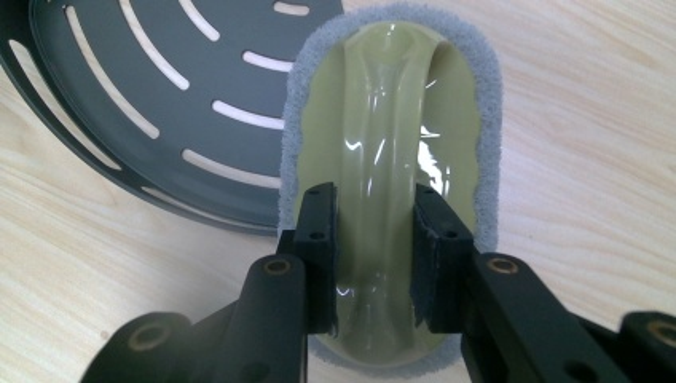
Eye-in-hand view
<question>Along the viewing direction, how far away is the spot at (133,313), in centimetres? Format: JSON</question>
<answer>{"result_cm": 24.8}</answer>
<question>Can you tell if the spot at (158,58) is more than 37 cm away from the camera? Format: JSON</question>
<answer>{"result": false}</answer>
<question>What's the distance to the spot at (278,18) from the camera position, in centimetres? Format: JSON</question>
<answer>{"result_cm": 23.9}</answer>
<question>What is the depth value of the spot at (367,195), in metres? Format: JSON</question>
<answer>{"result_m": 0.095}</answer>
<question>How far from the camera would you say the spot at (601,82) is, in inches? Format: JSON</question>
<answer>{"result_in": 8.8}</answer>
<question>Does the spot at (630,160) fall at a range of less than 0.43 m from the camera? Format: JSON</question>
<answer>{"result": true}</answer>
